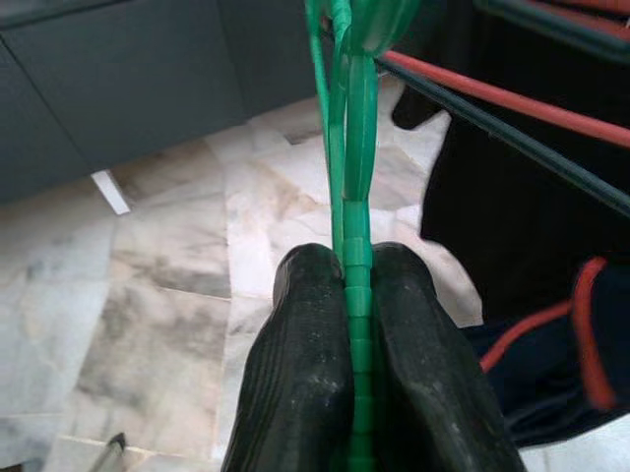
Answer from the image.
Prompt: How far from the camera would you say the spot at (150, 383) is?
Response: 82.6 centimetres

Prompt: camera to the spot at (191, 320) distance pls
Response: 90.9 centimetres

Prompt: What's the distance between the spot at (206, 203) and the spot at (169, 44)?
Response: 42.7 centimetres

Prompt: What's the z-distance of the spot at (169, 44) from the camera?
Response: 81.7 centimetres

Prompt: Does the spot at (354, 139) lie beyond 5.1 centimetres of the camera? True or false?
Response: true

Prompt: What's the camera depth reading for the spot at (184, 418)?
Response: 78.3 centimetres

